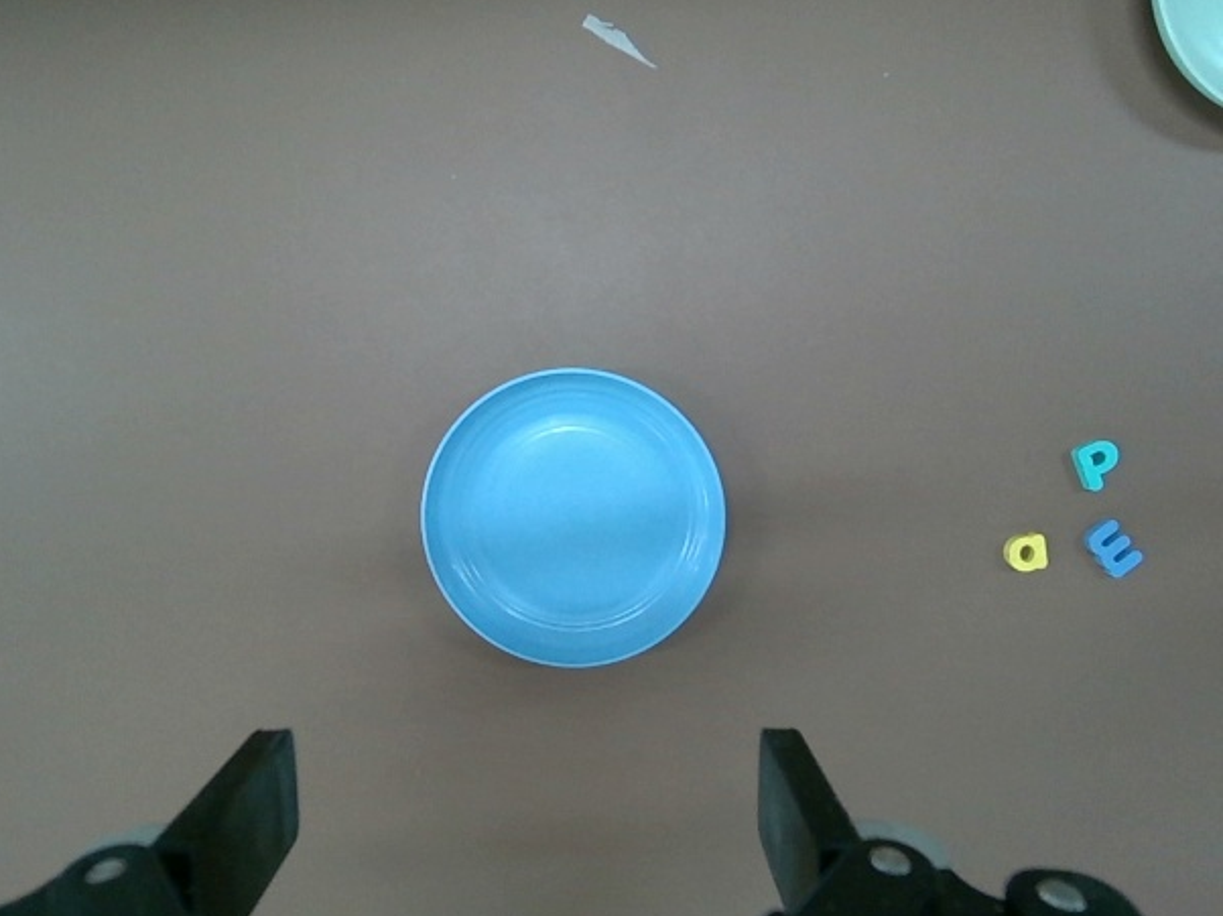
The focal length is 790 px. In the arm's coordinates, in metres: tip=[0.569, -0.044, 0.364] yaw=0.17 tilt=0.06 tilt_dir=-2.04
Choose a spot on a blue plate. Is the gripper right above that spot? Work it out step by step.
Blue plate: at (575, 510)
Where the gripper would land: (582, 469)
Error right in the image ≈ -0.006 m
Error up in the image ≈ -0.027 m
Image right, in the arm's axes = (cos(yaw), sin(yaw)) = (cos(0.17), sin(0.17)) = (0.986, 0.169)
Image up, in the arm's axes = (-sin(yaw), cos(yaw)) = (-0.169, 0.986)
Move = error right × image right + error up × image up = -0.006 × (0.986, 0.169) + (-0.027) × (-0.169, 0.986) = (-0.001, -0.028) m
Goal = tip + move = (0.569, -0.044) + (-0.001, -0.028) = (0.568, -0.072) m
Distance to move = √((-0.001)² + (-0.028)²) = 0.028 m
Lined up (within 0.02 m)? 0.028 ≥ 0.02, so no
